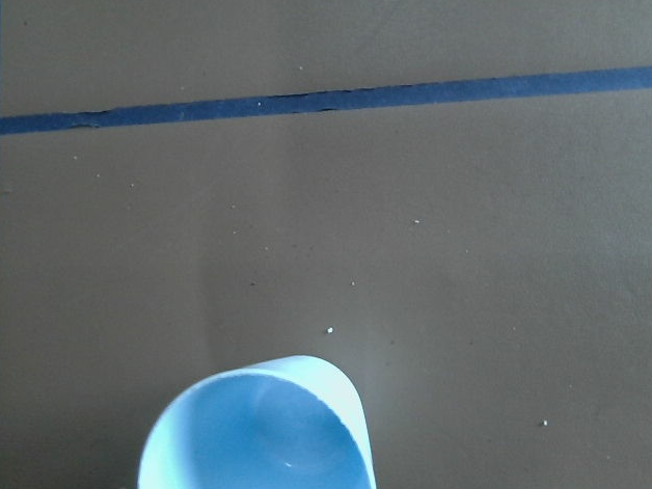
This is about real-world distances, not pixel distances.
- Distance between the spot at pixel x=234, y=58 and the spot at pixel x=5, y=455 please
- 24 cm
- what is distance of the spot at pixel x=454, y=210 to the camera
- 23 cm
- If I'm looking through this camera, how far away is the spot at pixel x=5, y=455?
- 26 cm
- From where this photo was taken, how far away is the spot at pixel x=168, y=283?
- 25 cm
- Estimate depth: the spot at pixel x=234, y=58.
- 25 cm
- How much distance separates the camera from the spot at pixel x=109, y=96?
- 26 cm
